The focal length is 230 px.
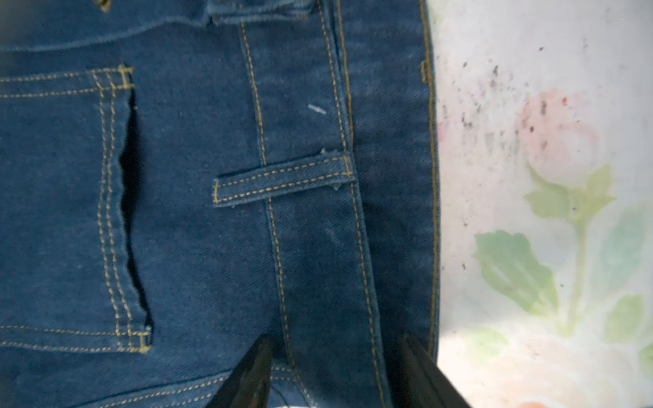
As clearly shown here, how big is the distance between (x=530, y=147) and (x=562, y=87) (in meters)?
0.029

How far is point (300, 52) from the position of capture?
0.314 feet

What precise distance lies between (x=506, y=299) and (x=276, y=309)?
0.115 m

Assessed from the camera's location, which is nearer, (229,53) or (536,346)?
(229,53)

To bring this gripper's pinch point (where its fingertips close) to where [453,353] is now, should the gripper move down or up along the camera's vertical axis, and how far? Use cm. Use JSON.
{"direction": "down", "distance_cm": 1.9}

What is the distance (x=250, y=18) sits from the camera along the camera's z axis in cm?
9.3

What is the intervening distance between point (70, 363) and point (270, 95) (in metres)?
0.152

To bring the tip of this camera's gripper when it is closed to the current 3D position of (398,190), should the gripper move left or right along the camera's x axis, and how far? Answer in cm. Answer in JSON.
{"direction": "right", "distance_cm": 3.1}

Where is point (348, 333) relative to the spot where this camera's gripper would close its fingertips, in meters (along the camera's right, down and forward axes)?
(0.008, -0.001, 0.003)

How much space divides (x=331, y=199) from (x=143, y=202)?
84mm

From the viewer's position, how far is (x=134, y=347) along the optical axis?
10.5 cm

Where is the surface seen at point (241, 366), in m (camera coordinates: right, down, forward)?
(-0.028, 0.047, 0.073)

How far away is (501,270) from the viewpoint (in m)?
0.116

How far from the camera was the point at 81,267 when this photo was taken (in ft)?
0.338

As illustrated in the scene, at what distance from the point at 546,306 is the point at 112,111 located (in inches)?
8.77

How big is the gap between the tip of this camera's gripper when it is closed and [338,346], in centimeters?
0.6

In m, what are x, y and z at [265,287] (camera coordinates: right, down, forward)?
(-0.029, 0.033, 0.103)

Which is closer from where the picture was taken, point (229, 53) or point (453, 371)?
point (229, 53)

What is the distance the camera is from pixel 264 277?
10.3cm

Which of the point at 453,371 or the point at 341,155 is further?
the point at 453,371

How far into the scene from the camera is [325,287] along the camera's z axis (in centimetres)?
10.2

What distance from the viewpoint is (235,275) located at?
0.336ft

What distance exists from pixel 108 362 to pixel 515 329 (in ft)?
0.661

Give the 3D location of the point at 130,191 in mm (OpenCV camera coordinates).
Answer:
(-89, -8, 103)

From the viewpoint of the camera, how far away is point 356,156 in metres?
0.102
